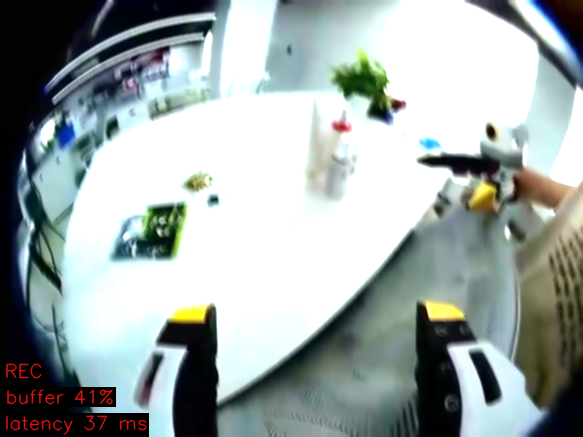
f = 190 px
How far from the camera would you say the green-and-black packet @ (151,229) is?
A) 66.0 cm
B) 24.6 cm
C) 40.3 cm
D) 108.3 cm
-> B
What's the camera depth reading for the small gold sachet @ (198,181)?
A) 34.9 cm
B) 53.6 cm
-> A
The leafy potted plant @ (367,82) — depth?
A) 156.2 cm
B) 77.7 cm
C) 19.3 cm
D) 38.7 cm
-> B
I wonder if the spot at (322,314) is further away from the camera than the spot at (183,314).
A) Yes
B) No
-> A
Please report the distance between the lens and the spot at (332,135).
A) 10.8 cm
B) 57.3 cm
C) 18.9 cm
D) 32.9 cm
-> D
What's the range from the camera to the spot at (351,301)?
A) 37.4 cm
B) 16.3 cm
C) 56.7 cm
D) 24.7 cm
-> D
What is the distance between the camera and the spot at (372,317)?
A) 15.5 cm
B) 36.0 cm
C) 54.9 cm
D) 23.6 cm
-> D
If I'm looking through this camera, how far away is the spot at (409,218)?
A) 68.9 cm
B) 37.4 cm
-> B
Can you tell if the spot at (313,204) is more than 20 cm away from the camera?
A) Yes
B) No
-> A
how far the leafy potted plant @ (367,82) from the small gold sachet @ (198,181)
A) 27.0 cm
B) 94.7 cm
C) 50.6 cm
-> B
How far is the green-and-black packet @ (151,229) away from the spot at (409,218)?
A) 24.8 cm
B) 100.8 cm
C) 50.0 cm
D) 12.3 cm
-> C
